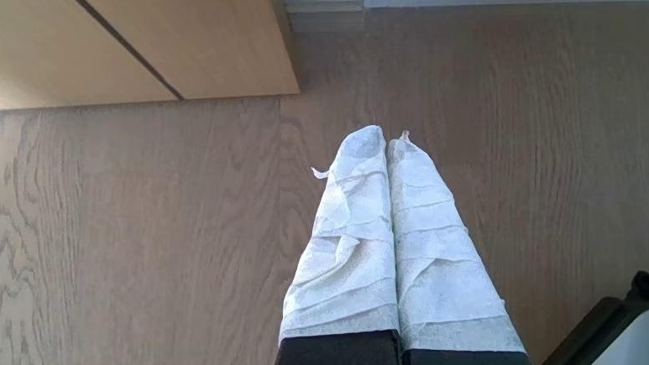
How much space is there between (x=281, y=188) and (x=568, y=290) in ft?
1.308

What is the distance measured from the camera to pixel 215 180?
29.36 inches

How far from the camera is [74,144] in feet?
2.479

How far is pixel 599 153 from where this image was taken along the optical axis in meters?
0.735

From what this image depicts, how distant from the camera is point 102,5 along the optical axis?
0.477m

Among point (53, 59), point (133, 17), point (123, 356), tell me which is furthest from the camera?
point (123, 356)

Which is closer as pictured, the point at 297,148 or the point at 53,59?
the point at 53,59

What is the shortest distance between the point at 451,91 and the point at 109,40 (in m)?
0.446

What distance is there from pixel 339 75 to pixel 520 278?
36.6cm

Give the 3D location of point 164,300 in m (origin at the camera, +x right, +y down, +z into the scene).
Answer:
(-0.209, 0.154, 0.719)

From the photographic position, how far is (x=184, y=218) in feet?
2.416

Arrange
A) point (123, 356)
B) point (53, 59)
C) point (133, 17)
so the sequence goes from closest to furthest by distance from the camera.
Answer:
point (133, 17) → point (53, 59) → point (123, 356)

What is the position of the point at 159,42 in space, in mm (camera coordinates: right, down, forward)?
(-168, -144, 558)

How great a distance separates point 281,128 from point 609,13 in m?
0.492

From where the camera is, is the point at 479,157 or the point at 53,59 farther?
the point at 479,157

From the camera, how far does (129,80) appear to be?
66.2 centimetres

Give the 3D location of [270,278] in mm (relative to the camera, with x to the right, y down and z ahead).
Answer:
(-70, 126, 720)

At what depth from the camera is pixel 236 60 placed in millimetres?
620

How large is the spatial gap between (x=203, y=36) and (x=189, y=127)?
0.231 m

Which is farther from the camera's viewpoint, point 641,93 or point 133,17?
point 641,93

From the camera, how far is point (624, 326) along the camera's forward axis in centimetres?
44.6

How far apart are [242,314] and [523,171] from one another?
41.9 cm

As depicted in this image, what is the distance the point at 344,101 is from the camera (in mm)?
762
